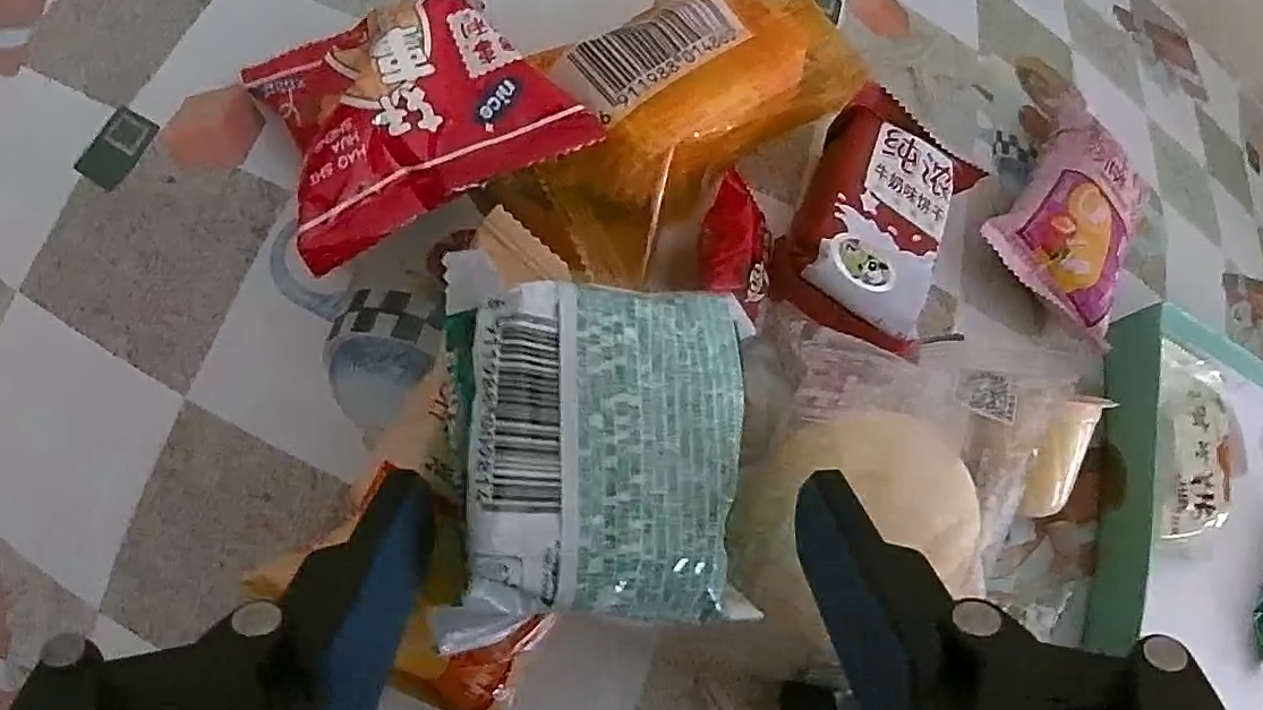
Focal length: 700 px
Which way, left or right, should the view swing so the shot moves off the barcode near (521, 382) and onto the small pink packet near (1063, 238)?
right
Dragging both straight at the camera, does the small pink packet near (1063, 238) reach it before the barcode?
no
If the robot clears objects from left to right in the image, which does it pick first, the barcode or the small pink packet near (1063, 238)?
the barcode
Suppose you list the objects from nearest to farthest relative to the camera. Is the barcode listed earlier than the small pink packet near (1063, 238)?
yes
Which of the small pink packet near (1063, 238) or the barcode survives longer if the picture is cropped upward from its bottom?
the small pink packet
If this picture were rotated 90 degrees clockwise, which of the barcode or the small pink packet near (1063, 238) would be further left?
the barcode
